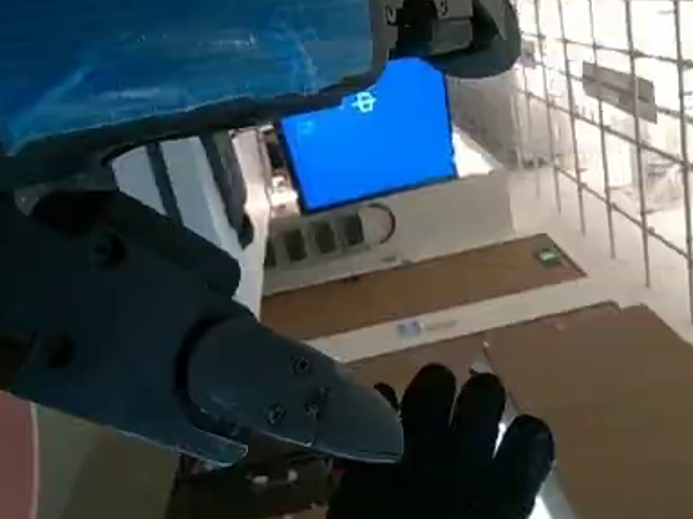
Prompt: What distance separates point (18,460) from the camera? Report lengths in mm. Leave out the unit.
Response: 336

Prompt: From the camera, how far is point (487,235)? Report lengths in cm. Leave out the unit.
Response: 484.3

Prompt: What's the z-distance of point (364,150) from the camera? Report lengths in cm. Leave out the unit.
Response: 141.6

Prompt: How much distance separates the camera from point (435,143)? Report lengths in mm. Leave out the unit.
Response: 1438

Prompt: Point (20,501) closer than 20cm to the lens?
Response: No

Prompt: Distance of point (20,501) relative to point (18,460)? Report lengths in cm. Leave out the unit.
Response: 1.8

